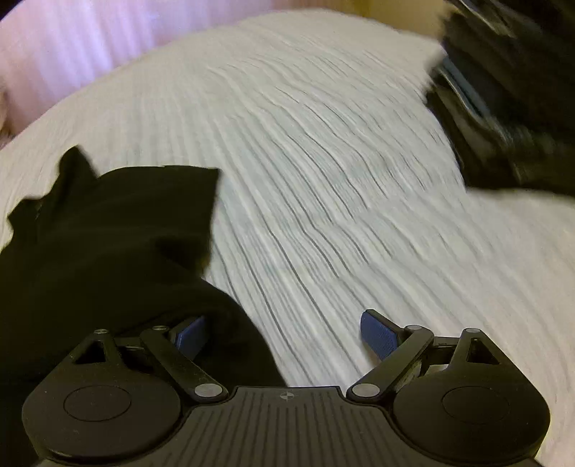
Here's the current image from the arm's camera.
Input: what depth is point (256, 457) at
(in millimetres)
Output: 39 mm from the camera.
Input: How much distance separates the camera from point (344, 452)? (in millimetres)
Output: Around 40 mm.
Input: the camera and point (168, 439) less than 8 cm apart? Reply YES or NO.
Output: YES
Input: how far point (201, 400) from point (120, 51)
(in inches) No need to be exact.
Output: Approximately 68 in.
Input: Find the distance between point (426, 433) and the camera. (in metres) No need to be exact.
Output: Approximately 0.04 m.
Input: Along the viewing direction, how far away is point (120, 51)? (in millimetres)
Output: About 960 mm.
